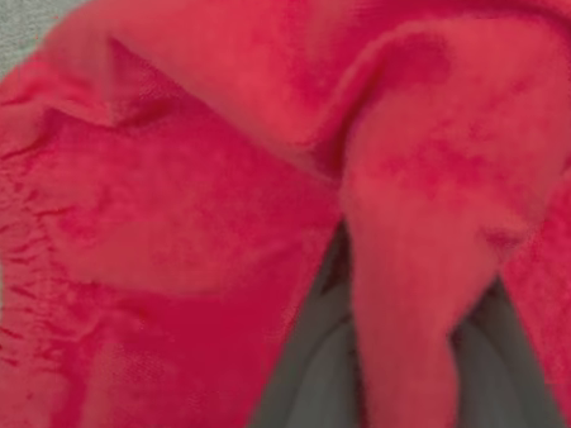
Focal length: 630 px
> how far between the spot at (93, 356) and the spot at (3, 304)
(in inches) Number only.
1.3
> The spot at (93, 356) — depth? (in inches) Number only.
6.9
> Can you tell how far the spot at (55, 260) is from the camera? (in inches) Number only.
7.1
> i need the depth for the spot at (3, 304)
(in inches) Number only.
7.4
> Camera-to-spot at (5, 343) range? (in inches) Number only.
7.3
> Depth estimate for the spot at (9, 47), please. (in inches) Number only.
7.9
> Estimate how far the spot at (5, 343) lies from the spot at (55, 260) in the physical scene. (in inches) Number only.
1.1
